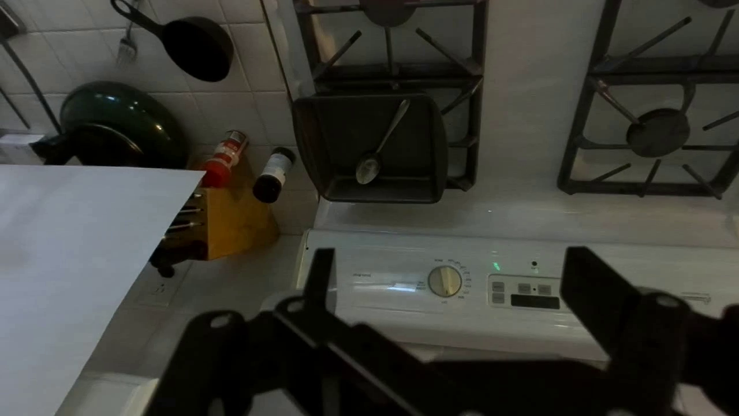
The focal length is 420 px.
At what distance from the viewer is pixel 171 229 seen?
644 mm

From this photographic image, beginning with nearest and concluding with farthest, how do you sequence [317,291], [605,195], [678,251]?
[317,291] → [678,251] → [605,195]

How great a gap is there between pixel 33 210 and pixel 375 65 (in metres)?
0.52

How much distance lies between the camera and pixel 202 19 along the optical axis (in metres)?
0.61

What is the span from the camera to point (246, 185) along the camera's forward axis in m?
0.80

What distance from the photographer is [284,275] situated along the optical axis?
34.63 inches

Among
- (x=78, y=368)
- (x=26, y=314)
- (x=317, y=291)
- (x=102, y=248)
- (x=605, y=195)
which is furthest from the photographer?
(x=605, y=195)

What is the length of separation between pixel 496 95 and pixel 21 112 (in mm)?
889

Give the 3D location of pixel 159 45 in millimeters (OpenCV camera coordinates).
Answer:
(-334, -261, 668)

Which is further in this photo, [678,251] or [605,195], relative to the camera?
[605,195]

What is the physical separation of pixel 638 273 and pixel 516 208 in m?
0.22

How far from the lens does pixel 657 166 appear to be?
2.264 feet

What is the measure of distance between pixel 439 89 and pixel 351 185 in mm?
232

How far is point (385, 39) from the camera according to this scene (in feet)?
2.01

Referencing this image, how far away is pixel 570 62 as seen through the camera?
23.64 inches

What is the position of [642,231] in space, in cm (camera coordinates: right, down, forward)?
(47.5, 3.7, 74.3)

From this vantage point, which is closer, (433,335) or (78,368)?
(78,368)

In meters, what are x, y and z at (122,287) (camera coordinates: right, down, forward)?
(-0.272, 0.083, 0.461)

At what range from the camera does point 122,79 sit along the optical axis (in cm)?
72.4

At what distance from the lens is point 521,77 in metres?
0.63

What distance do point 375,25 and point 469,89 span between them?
168 mm

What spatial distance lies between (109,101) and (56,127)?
16.4 centimetres

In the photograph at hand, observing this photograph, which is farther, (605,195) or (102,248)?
(605,195)
